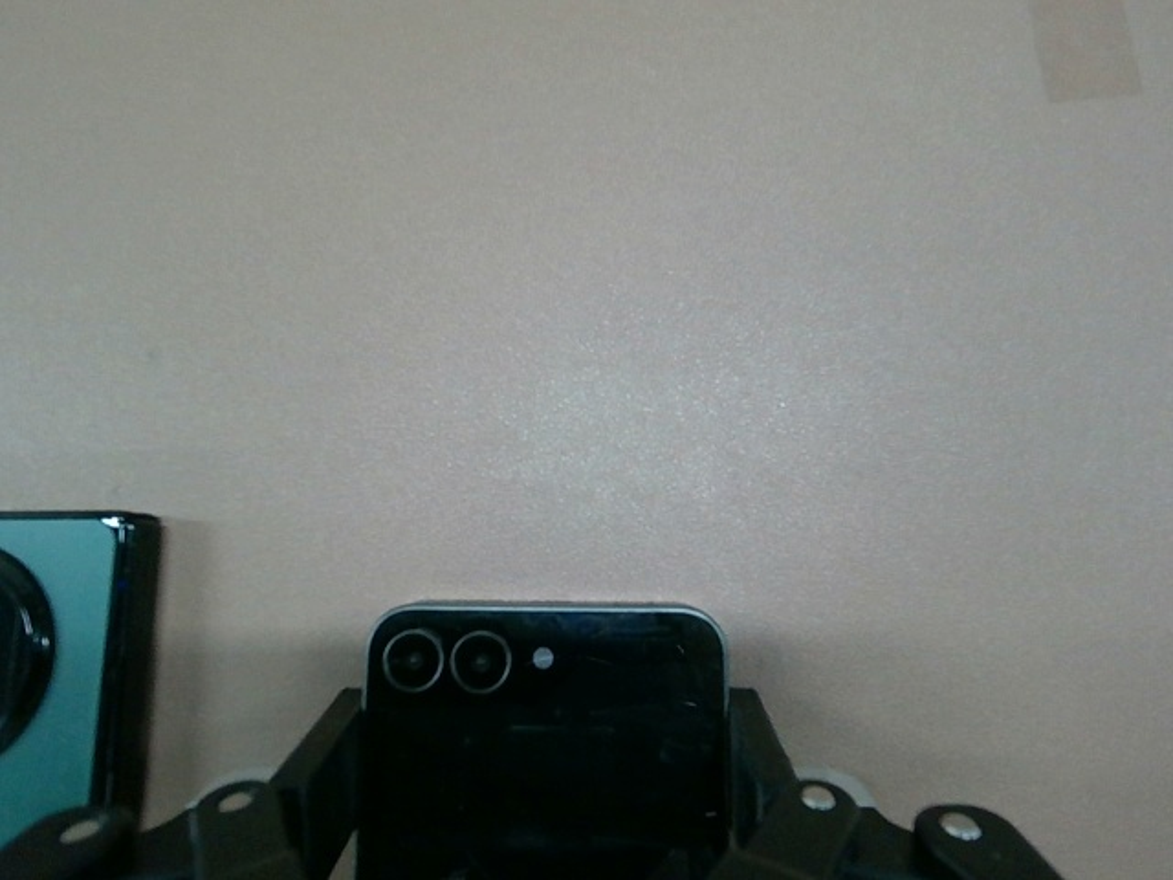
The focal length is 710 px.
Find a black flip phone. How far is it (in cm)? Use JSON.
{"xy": [543, 741], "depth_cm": 13.6}
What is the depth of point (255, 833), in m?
0.101
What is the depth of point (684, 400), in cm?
15.9
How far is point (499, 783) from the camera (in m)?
0.135
